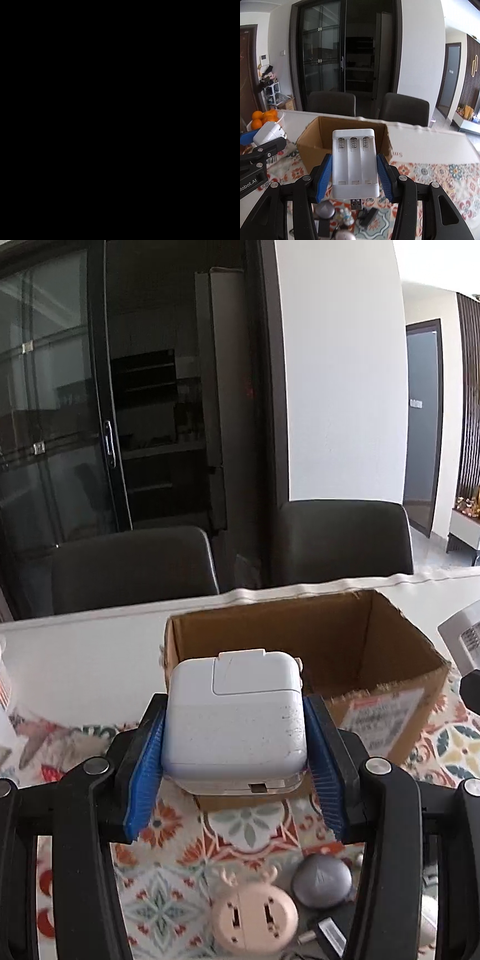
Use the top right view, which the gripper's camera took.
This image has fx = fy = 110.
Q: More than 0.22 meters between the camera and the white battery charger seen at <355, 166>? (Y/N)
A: N
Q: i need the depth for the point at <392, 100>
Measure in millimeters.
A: 813
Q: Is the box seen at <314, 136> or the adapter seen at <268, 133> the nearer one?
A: adapter
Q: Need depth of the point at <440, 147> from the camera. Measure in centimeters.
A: 47.6
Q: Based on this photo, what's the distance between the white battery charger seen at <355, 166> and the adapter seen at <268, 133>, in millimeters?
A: 120
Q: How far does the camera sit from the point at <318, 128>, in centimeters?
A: 38.7
